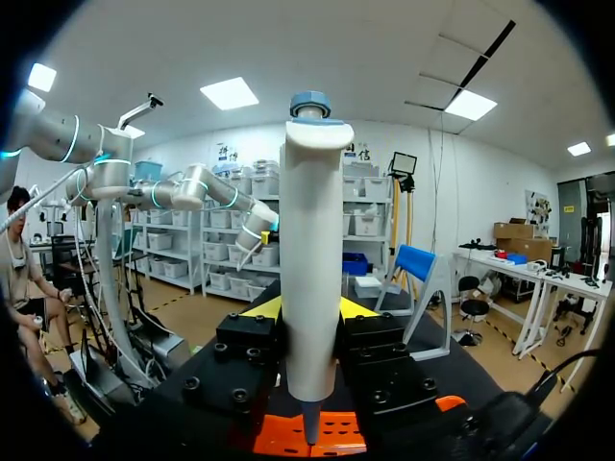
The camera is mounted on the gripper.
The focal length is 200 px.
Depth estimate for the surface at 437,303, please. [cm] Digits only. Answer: 231.9
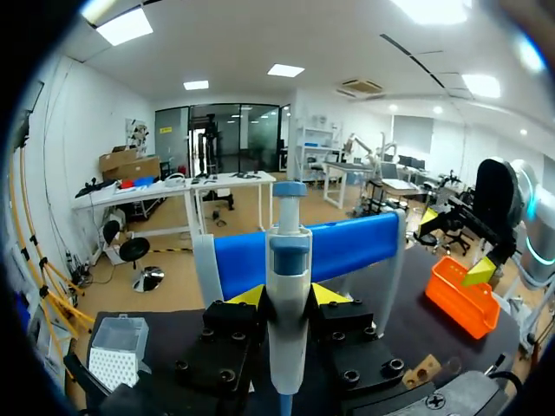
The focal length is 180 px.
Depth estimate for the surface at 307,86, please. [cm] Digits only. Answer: 374.1
